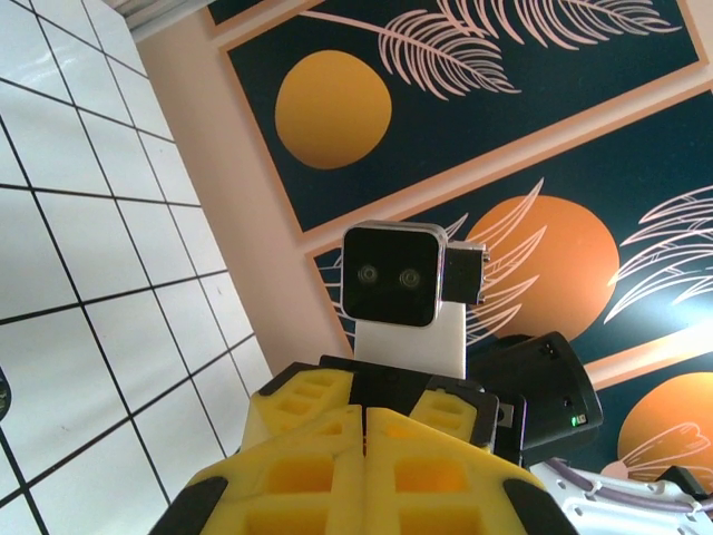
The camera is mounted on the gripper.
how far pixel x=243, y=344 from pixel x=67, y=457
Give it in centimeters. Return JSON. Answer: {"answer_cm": 31.3}
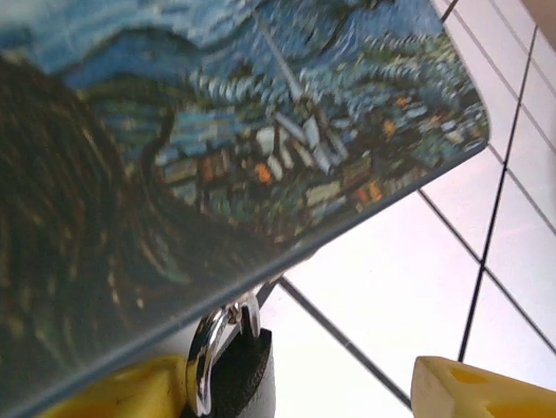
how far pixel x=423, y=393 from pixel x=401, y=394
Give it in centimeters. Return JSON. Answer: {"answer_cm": 8.7}
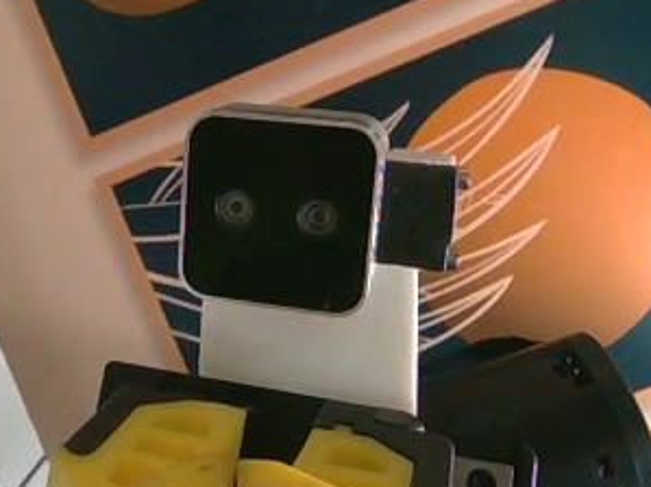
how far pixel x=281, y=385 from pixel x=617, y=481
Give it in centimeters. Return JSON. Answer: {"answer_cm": 11.2}
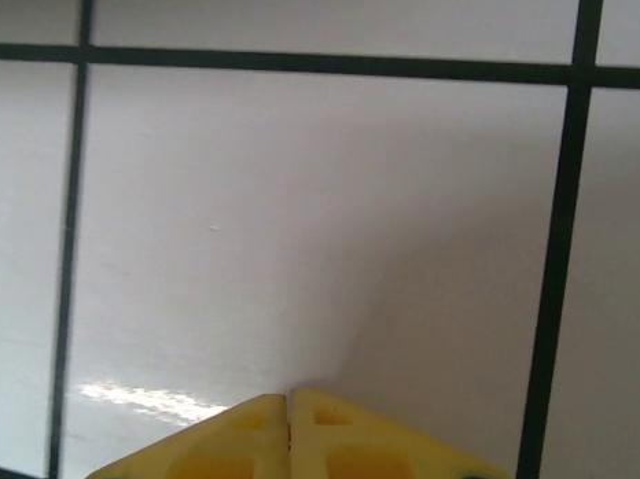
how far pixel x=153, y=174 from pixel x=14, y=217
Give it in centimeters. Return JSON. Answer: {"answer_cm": 3.7}
